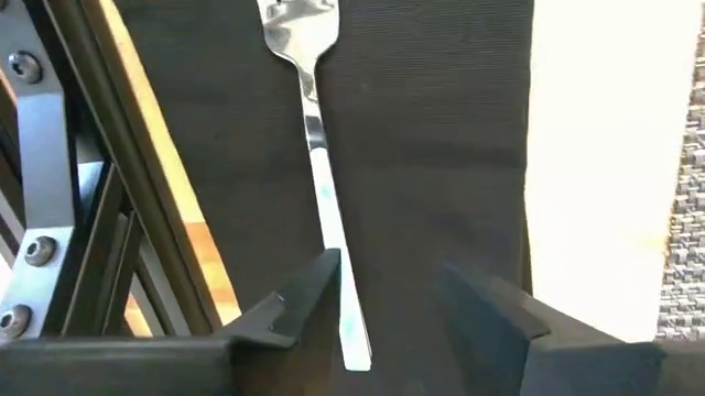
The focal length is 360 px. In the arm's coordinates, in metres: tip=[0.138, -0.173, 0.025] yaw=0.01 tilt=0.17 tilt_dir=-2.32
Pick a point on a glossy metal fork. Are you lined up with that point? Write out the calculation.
Glossy metal fork: pixel (321, 165)
Going straight down, the gripper lands at: (392, 204)
Offset right in the picture ≈ -0.029 m
Offset up in the picture ≈ 0.016 m
Picture right, in the arm's axes = (cos(yaw), sin(yaw)) = (cos(0.01), sin(0.01)) = (1.000, 0.010)
Picture up, in the arm's axes = (-sin(yaw), cos(yaw)) = (-0.010, 1.000)
Move = offset right × picture right + offset up × picture up = -0.029 × (1.000, 0.010) + 0.016 × (-0.010, 1.000) = (-0.029, 0.016) m
New position = tip + move = (0.138, -0.173) + (-0.029, 0.016) = (0.109, -0.157) m
Distance to move = √((-0.029)² + 0.016²) = 0.033 m
Lined up (within 0.02 m)? 0.033 ≥ 0.02, so no
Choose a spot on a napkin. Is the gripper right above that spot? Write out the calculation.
Napkin: pixel (429, 143)
Going straight down, the gripper lands at: (392, 204)
Offset right in the picture ≈ 0.012 m
Offset up in the picture ≈ 0.026 m
Picture right, in the arm's axes = (cos(yaw), sin(yaw)) = (cos(0.01), sin(0.01)) = (1.000, 0.010)
Picture up, in the arm's axes = (-sin(yaw), cos(yaw)) = (-0.010, 1.000)
Move = offset right × picture right + offset up × picture up = 0.012 × (1.000, 0.010) + 0.026 × (-0.010, 1.000) = (0.012, 0.026) m
New position = tip + move = (0.138, -0.173) + (0.012, 0.026) = (0.150, -0.147) m
Distance to move = √(0.012² + 0.026²) = 0.029 m
Lined up (within 0.02 m)? 0.029 ≥ 0.02, so no
